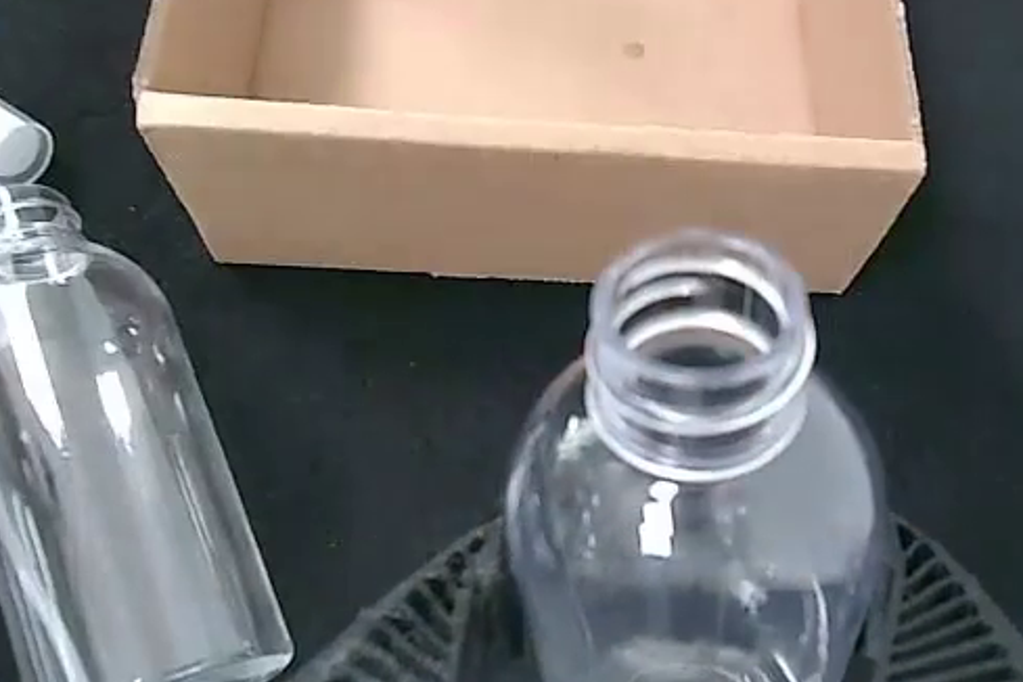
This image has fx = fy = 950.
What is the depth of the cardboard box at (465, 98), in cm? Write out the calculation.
True size ≈ 15.2 cm
Edge pixels: (134, 98), (917, 98)
Size in the image = 917 − 134 = 783 px
Distance = focal length × true size ÷ size in the image = 950 × 15.2 ÷ 783 = 18.4 cm
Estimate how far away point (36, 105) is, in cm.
23.5
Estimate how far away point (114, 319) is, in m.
0.186
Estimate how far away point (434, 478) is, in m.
0.211
